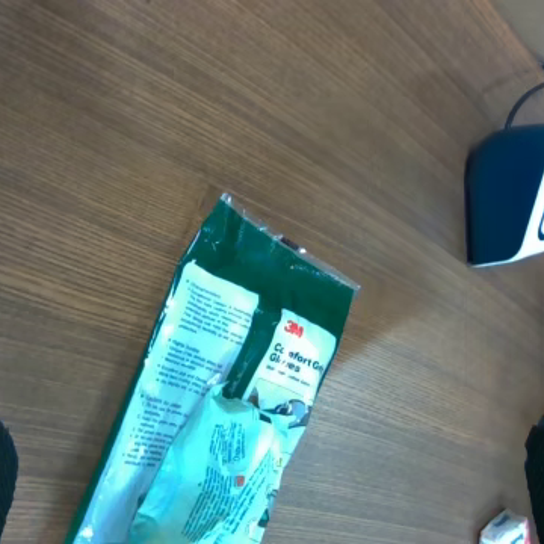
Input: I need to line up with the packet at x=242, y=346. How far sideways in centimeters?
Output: Close to 1.7cm to the left.
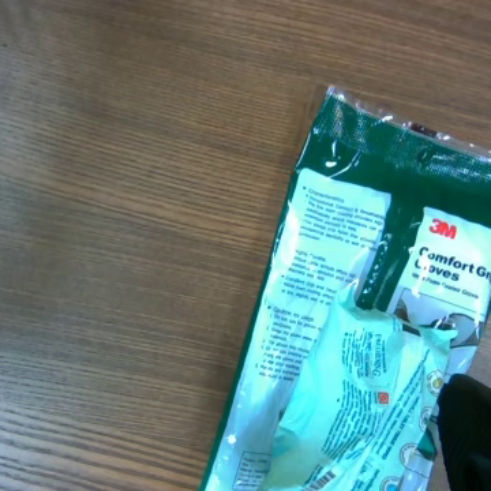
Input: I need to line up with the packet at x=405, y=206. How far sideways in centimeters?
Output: Close to 10.9cm to the right.
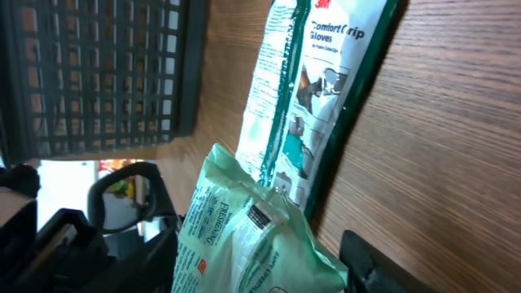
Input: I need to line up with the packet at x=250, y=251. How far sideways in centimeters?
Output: Close to 0.3cm to the left.
